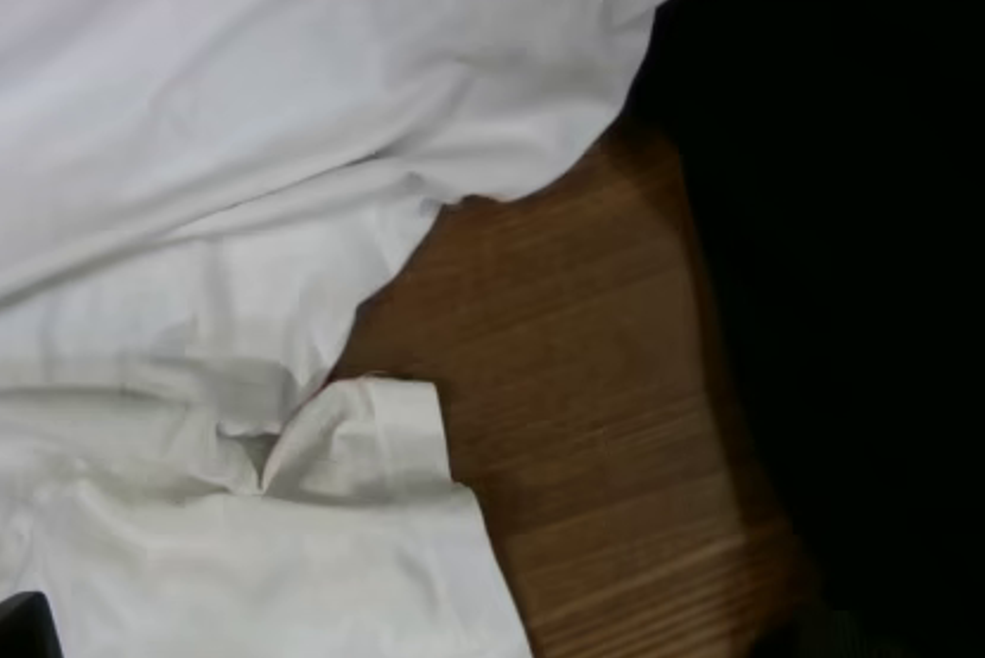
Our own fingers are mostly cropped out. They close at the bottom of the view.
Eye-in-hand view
Query: How far are the gripper fingertips from the black garment near column 929, row 103?
Result: Approximately 27.0 cm.
Query: How far should the end effector advance along its axis to be level with the cloth near column 84, row 150?
Result: 20.5 cm ahead.
Query: Operator check: the cloth near column 84, row 150 left or right of TCP?
Result: The answer is left.
